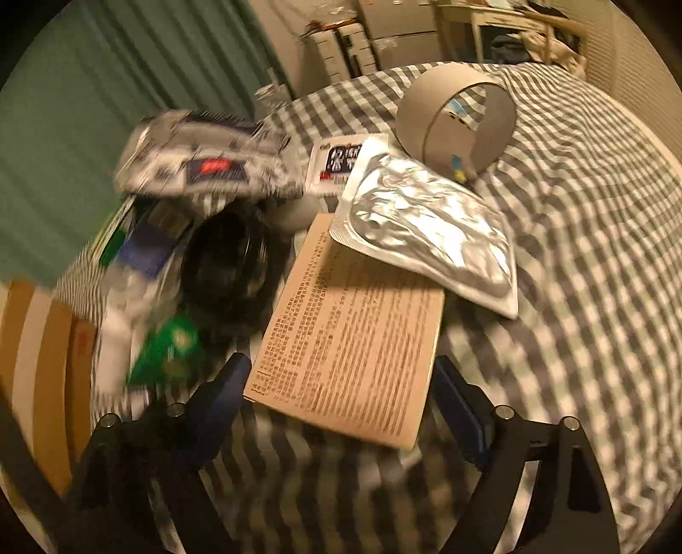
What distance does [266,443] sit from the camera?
0.117 meters

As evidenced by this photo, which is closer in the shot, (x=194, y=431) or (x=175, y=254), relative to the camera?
(x=194, y=431)

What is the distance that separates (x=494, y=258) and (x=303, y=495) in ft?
0.480

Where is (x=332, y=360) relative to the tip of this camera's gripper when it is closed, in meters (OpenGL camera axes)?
(-0.004, 0.007, 0.032)

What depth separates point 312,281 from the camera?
0.373 feet

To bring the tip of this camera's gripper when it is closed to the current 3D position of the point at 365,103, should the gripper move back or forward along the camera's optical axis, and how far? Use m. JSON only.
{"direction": "forward", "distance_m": 0.084}

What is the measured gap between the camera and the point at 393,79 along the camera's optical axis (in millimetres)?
220

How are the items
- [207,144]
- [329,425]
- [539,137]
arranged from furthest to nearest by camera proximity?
[539,137] → [207,144] → [329,425]

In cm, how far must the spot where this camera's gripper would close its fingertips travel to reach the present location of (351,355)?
3.4

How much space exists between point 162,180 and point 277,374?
4.13 inches

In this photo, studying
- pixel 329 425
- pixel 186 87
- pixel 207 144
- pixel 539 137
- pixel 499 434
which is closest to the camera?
pixel 499 434

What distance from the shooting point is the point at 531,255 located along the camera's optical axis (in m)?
0.117

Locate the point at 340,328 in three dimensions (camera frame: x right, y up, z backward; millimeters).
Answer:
(0, -17, -102)

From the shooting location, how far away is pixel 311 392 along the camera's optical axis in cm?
9.3

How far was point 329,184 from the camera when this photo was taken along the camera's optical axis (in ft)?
0.602

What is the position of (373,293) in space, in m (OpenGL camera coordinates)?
(0.013, -0.004, -0.106)

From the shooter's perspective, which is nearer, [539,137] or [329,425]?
[329,425]

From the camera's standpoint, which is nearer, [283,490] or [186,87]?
[283,490]

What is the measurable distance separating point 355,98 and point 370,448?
0.293 metres

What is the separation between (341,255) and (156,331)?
0.113m

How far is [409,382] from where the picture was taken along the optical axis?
0.294 ft

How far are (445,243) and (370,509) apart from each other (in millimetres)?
124

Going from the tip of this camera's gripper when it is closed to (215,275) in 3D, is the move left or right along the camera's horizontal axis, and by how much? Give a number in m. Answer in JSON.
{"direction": "left", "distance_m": 0.066}

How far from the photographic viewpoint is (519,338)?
4.05 inches

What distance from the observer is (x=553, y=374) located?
3.49 inches

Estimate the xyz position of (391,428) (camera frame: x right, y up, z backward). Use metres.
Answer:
(0.018, -0.052, -0.083)

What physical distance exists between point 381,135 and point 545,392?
206mm
